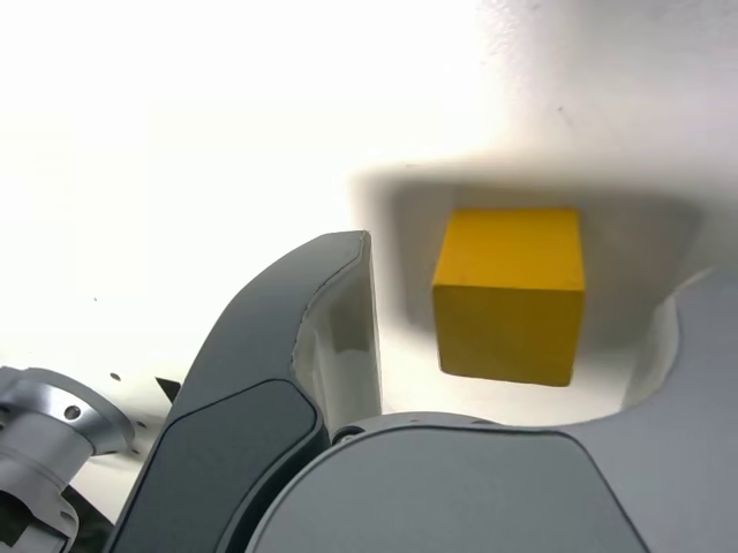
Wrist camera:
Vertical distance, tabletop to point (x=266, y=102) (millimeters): 0
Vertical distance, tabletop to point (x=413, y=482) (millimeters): 110
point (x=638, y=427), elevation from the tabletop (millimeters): 95
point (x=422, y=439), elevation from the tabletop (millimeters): 103
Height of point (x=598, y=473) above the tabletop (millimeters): 104
